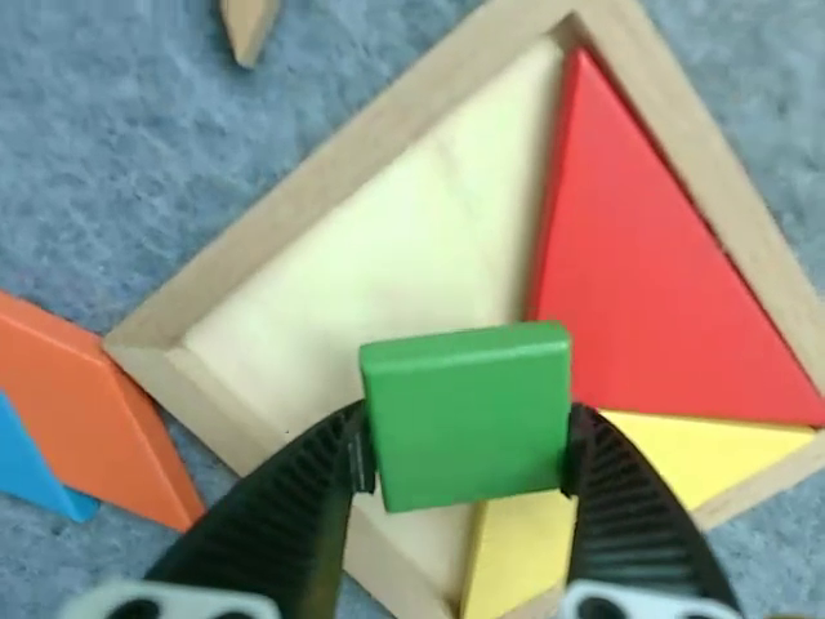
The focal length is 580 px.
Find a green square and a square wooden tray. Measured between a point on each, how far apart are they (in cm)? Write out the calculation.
Green square: at (464, 406), depth ≈ 10.0 cm
Square wooden tray: at (324, 169), depth ≈ 10.6 cm
Gap across the image ≈ 4.9 cm
Depth gap = 10.6 − 10.0 = 0.6 cm
Total distance = √(gap across the image² + depth gap²) = √(4.9² + 0.6²) = 4.9 cm
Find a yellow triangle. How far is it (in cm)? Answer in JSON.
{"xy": [670, 457], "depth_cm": 12.5}
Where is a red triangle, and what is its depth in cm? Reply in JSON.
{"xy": [645, 311], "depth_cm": 11.3}
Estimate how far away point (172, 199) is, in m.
0.116
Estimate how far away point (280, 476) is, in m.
0.097
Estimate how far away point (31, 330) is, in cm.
11.7
